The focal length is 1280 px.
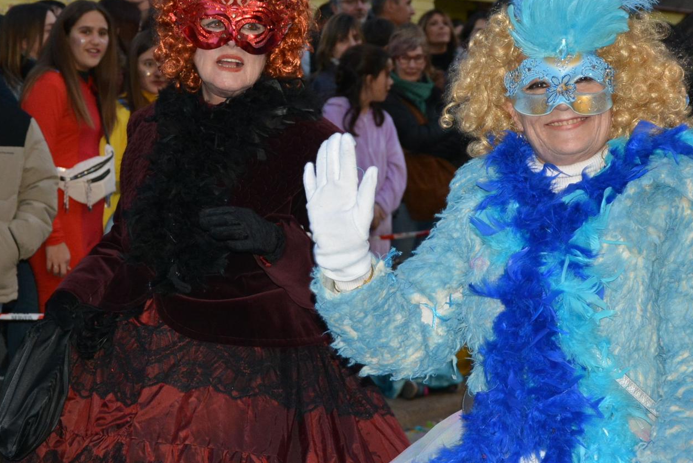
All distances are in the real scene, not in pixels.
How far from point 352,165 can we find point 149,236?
3.79ft

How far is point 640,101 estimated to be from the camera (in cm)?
277

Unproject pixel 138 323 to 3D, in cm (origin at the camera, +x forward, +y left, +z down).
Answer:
(356, 58, 26)

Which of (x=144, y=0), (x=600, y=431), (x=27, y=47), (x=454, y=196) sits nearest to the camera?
(x=600, y=431)

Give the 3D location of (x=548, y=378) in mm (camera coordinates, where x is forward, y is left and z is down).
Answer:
(2545, -403, 292)

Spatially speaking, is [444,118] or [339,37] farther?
[339,37]

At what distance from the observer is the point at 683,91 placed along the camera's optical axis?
2.82 metres

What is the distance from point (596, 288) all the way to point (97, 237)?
13.0ft

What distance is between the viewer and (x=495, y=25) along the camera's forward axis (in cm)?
293

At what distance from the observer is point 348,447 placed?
3.46 meters

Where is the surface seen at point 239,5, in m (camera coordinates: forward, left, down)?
(3.67, 0.31, -0.65)

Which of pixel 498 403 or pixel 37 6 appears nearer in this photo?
pixel 498 403

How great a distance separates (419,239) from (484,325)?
5082 millimetres

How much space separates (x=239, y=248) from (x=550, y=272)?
0.96 meters

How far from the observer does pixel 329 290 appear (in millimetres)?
2631

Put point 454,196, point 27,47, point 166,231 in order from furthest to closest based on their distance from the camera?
point 27,47
point 166,231
point 454,196

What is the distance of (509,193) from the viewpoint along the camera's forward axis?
278 centimetres

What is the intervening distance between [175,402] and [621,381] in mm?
1348

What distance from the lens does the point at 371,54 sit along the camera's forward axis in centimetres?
690

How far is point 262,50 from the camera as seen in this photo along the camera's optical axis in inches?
145

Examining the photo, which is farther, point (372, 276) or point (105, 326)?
point (105, 326)

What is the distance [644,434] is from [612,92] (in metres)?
0.74

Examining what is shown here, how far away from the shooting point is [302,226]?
3583mm
